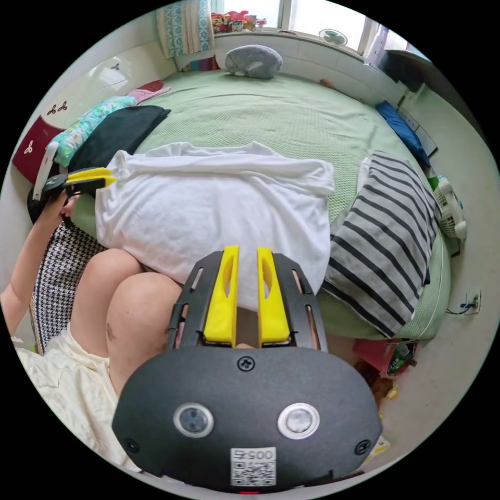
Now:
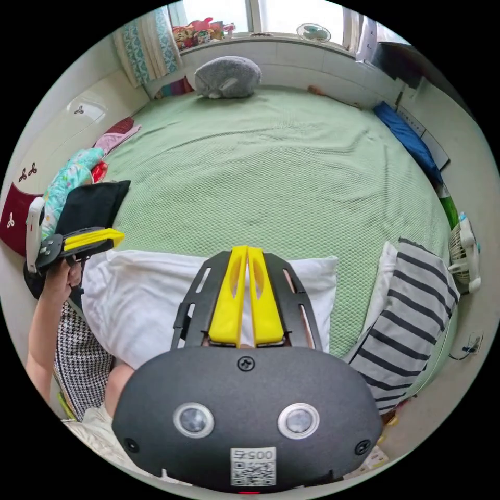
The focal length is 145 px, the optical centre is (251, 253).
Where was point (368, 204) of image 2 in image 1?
[353, 141]
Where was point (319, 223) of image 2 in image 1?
[315, 137]
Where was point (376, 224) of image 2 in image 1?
[359, 151]
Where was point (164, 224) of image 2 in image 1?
[201, 129]
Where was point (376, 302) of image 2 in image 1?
[362, 179]
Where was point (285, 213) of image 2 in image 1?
[292, 129]
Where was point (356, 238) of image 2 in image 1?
[342, 150]
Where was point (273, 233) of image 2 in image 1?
[284, 135]
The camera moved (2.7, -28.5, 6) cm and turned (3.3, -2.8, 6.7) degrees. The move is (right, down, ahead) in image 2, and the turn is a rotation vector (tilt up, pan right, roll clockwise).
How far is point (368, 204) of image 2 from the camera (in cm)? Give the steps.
Same point in image 1: (353, 141)
Lens distortion: too large to triangulate
Estimated depth ≈ 28.4 cm
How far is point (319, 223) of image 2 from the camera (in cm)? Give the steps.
Same point in image 1: (315, 137)
Lens distortion: too large to triangulate
Estimated depth ≈ 28.0 cm
